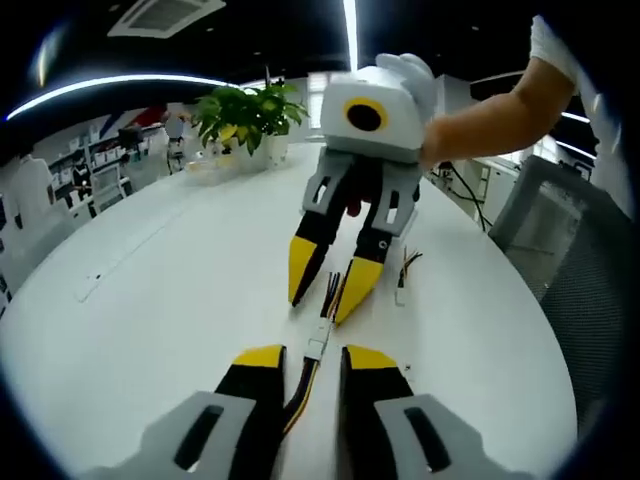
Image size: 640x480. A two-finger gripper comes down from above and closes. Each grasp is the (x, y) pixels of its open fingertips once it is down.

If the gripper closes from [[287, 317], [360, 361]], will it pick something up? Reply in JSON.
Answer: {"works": true}

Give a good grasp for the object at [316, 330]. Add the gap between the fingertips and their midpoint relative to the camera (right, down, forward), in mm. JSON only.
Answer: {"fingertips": [[291, 347], [338, 359]], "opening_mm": 33, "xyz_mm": [-2, 69, 127]}

